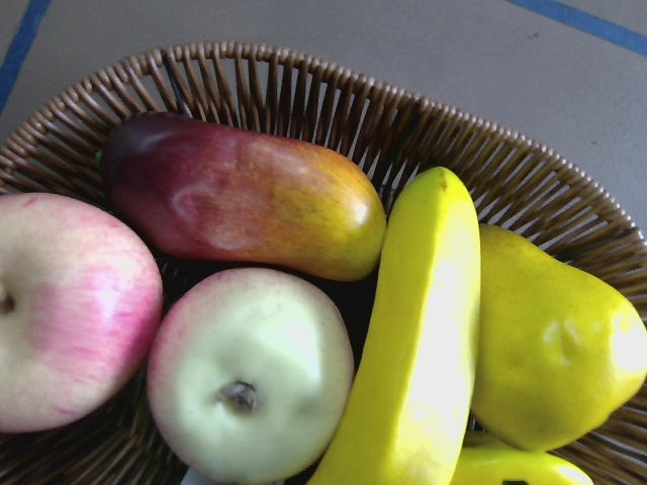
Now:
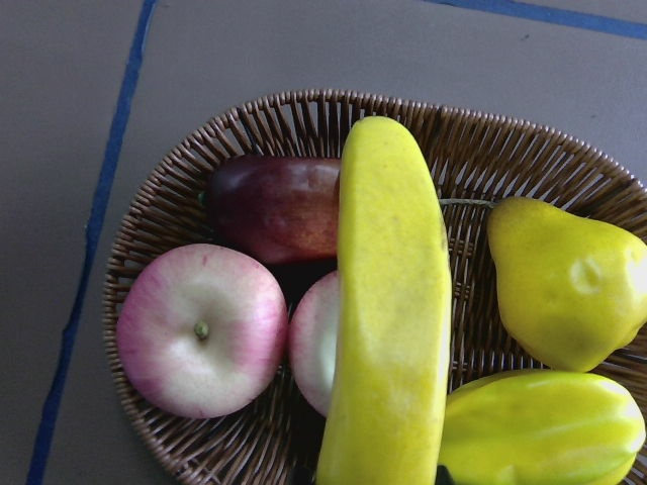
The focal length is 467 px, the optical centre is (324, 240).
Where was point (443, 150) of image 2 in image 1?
[415, 151]
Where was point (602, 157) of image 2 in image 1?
[602, 195]
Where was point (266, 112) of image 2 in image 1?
[200, 63]
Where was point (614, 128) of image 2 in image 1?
[614, 162]
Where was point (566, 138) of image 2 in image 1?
[565, 165]
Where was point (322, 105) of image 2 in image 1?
[274, 68]
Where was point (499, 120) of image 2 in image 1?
[489, 128]
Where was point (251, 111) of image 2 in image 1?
[180, 58]
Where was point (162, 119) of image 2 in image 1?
[76, 51]
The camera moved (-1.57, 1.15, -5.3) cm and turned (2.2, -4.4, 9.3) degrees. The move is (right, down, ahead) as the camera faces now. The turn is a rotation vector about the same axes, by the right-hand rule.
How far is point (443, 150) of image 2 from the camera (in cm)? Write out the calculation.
In image 1: (415, 151)
Lens distortion: small
With the camera's turn undone = (415, 151) rotated by (-2.2, 4.4, -9.3) degrees = (437, 152)
Shift in x = 437 − 443 = -6 px, too small to triangulate
Estimated depth ≈ 26.3 cm
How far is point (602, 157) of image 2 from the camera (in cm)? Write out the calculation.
In image 1: (602, 195)
Lens distortion: small
With the camera's turn undone = (602, 195) rotated by (-2.2, 4.4, -9.3) degrees = (641, 162)
Shift in x = 641 − 602 = 39 px
Pixels from centre = 641 − 324 = 317 px
Depth = (focal length × move right − pixels from centre × move ahead) ÷ shift = (467 × (-1.57) − 317 × (-5.3)) ÷ 39 = (-733.19 − (-1680.1)) ÷ 39 = 946.91 ÷ 39 = 24.3 cm
